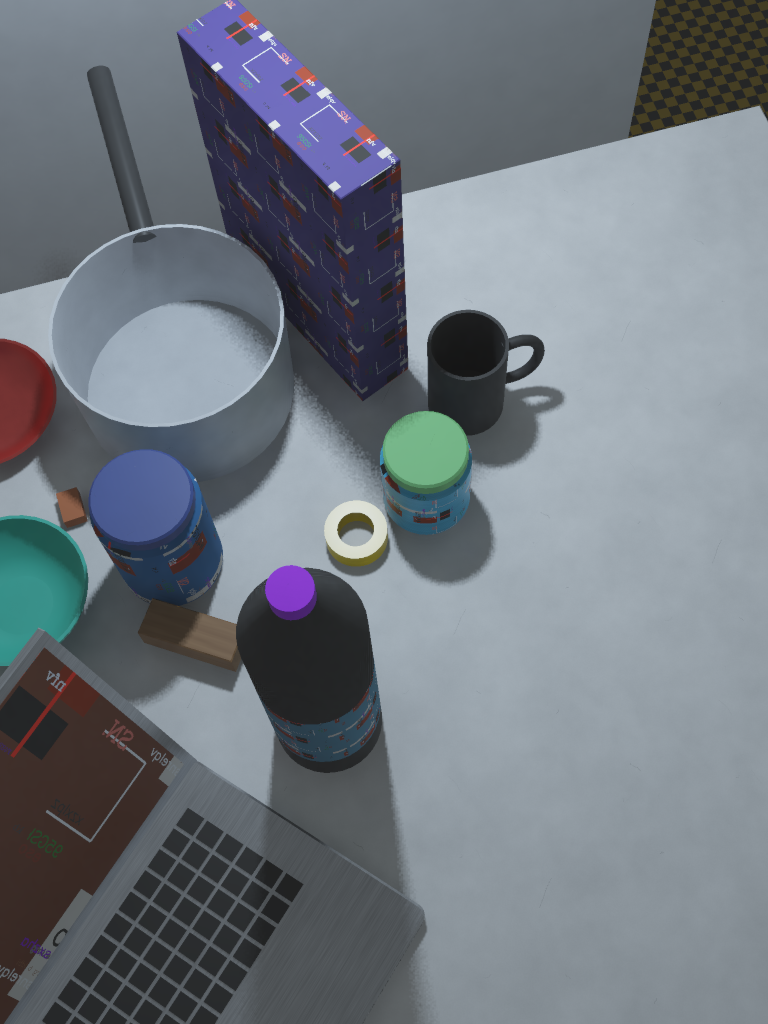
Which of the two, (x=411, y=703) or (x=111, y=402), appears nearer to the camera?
(x=411, y=703)

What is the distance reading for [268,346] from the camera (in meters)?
1.211

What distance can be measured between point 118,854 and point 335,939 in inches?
7.12

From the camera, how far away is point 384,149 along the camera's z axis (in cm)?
93.1

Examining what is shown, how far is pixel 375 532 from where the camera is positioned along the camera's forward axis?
1.114m

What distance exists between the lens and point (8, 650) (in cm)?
109.3

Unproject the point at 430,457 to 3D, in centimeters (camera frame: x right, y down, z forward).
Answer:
(3.8, -4.4, 105.4)

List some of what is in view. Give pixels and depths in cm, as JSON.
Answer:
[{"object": "jar", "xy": [426, 472], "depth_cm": 104.9}]

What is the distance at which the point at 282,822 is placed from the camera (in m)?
1.025

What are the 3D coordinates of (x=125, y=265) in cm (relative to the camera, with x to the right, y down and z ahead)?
(-23.2, -22.1, 116.2)

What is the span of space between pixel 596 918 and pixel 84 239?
106.8 cm

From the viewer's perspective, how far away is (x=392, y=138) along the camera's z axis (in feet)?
5.338

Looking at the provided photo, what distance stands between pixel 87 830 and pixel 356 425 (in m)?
0.426

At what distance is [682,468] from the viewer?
114.9cm

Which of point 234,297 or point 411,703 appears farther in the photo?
point 234,297

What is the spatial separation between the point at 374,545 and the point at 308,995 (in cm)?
36.4

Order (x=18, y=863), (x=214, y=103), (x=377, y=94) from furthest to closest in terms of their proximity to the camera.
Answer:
(x=377, y=94), (x=214, y=103), (x=18, y=863)

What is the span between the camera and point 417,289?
4.050ft
